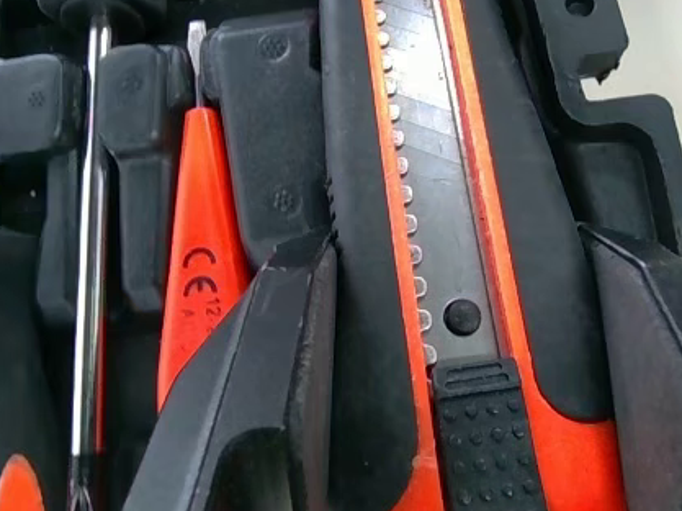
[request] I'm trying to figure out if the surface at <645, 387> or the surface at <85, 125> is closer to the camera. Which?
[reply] surface at <645, 387>
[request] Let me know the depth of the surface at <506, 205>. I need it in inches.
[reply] 4.0
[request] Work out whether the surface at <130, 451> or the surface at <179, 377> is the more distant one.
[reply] surface at <130, 451>
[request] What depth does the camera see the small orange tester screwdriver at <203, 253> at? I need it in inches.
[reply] 4.2
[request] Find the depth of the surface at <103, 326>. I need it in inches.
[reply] 4.5
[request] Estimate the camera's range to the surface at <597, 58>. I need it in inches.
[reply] 3.9
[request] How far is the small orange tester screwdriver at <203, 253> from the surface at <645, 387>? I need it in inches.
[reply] 2.7
